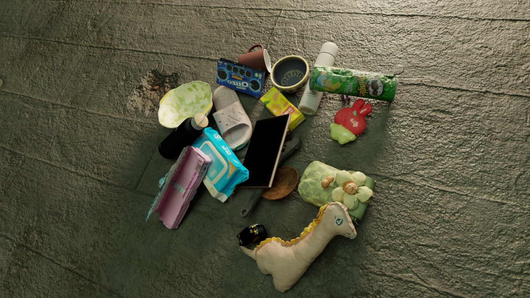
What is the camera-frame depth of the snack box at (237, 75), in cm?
114.5
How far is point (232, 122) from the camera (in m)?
1.10
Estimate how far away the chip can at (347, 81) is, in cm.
100.1
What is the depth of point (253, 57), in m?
1.14
